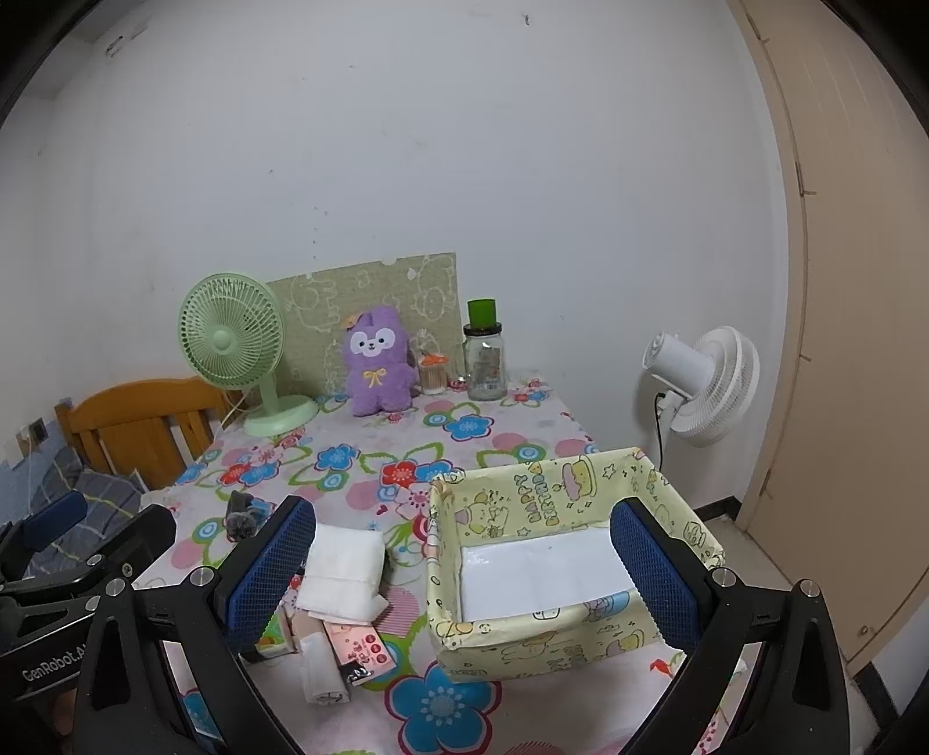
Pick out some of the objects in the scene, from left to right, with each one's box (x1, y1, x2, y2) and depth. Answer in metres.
green desk fan: [178, 273, 318, 437], 0.502 m
gray plush toy: [224, 491, 261, 542], 0.350 m
white folded cloth: [296, 524, 388, 624], 0.270 m
pink packet: [323, 621, 396, 685], 0.235 m
purple plush toy: [343, 305, 416, 416], 0.662 m
glass jar: [464, 322, 507, 401], 0.661 m
white fan: [643, 326, 759, 446], 0.632 m

